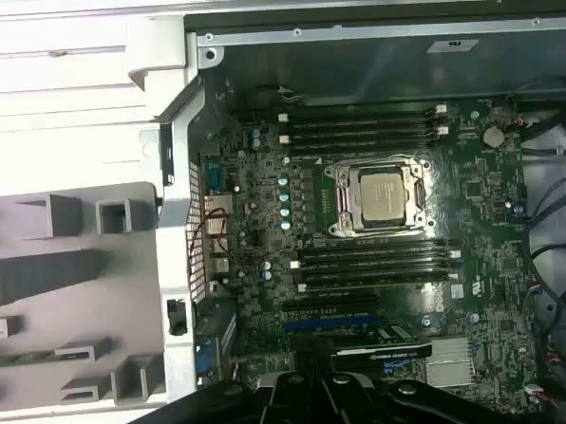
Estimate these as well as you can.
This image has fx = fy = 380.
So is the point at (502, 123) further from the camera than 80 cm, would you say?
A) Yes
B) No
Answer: B)
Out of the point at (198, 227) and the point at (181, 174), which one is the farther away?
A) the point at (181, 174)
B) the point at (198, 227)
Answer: B)
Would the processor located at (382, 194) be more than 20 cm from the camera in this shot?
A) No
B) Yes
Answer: B)
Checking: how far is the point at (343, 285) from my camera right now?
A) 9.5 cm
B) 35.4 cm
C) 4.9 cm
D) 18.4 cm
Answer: B)
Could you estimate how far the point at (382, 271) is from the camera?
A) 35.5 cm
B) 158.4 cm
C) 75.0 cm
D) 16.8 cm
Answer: A)
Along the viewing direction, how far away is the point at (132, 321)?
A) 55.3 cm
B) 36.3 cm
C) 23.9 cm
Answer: B)
